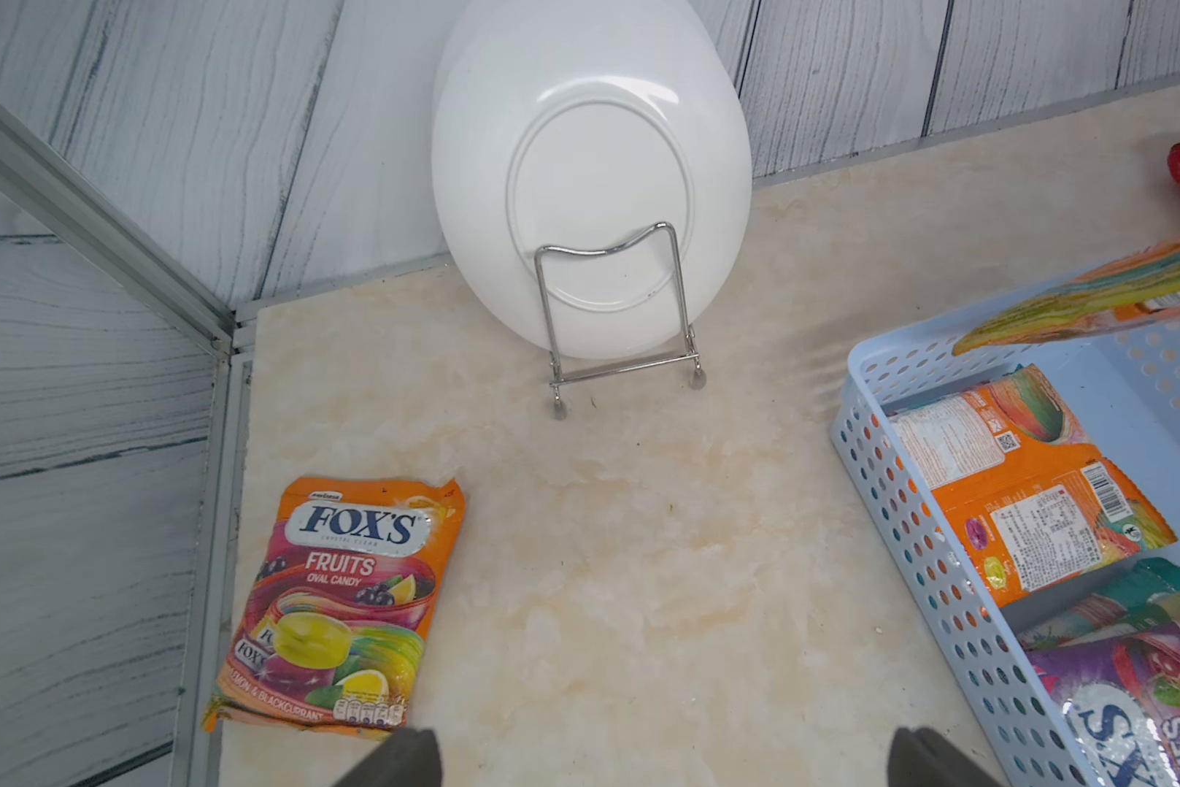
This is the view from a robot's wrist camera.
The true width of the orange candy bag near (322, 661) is 4.6 inches.
